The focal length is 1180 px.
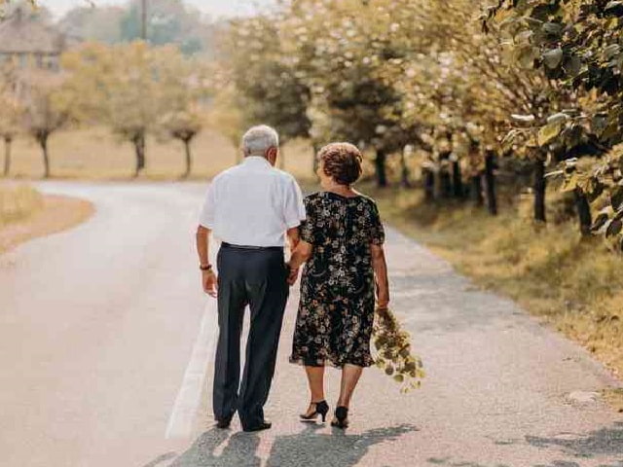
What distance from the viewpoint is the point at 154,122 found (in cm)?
7069

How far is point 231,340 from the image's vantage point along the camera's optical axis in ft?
23.6

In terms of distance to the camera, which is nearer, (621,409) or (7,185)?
(621,409)

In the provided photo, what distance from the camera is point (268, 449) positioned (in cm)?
666

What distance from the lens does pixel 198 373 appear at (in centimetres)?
909

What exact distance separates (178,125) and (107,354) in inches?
2436

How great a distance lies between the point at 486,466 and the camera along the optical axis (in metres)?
6.35

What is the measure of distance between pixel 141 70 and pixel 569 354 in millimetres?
65611

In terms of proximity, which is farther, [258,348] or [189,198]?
[189,198]

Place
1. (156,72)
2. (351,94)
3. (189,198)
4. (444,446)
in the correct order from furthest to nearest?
(156,72) > (189,198) > (351,94) > (444,446)

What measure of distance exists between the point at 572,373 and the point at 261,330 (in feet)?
10.0

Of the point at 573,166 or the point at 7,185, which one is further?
the point at 7,185

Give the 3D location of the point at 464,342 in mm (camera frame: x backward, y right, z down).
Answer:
(-10555, 1369, 978)

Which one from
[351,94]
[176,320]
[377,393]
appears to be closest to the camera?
[377,393]

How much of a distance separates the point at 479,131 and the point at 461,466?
12958 millimetres

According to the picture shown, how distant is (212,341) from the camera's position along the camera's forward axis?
10.7m

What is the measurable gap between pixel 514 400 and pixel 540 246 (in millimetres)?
9696

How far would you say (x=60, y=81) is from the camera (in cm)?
7462

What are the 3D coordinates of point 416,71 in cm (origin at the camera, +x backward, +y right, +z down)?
(-1948, 173, -267)

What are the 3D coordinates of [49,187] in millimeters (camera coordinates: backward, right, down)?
(-52562, -11670, -2057)

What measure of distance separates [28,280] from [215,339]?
19.1 ft

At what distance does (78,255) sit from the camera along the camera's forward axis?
19391 mm

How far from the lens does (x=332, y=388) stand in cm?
849
